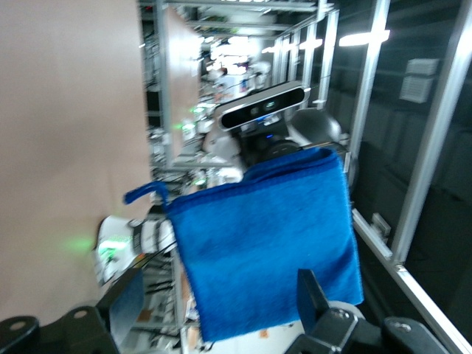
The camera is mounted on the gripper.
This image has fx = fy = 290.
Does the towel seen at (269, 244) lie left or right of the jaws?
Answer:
right
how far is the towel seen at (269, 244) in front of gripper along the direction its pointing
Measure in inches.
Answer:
2.4 in
